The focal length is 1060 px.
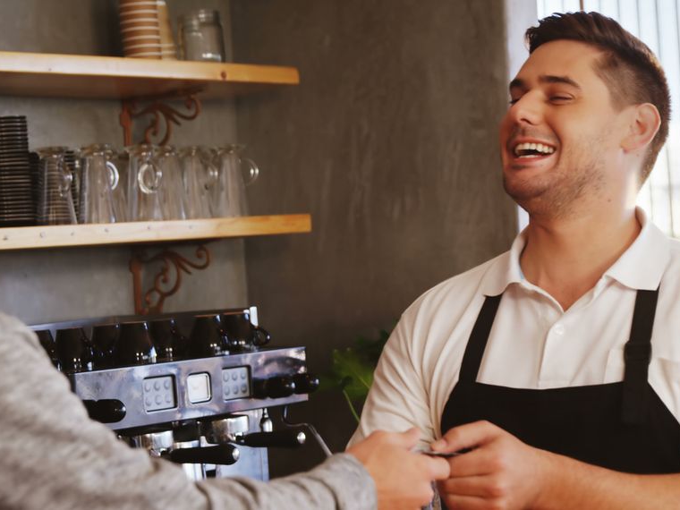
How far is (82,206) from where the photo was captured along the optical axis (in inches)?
107

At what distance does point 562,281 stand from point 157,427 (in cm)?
113

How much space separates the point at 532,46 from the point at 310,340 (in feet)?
5.50

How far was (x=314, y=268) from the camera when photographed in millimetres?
3315

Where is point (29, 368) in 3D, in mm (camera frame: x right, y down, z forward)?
(-263, 96, 899)

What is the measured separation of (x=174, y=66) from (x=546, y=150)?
4.66 ft

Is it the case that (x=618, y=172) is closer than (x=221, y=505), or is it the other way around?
(x=221, y=505)

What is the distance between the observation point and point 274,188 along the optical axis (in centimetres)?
346

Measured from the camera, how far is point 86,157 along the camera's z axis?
8.92 ft

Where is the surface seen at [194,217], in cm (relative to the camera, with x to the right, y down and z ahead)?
(-40, -10, 289)

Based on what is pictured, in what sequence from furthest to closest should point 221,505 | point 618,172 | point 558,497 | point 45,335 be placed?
point 45,335 → point 618,172 → point 558,497 → point 221,505

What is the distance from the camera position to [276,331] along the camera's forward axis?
3466 millimetres

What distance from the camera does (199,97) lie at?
3.28 metres

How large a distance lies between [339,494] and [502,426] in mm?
563

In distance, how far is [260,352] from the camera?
256cm

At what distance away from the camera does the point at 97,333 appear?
2517 millimetres

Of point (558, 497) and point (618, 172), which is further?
point (618, 172)

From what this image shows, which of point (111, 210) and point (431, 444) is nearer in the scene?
point (431, 444)

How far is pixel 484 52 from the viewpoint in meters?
2.80

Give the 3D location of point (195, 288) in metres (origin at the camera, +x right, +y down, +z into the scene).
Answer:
(-0.46, 0.11, 3.38)

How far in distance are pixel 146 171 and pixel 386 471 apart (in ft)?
5.59

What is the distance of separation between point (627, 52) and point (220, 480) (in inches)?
42.3

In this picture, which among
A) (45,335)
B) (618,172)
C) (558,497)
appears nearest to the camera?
(558,497)
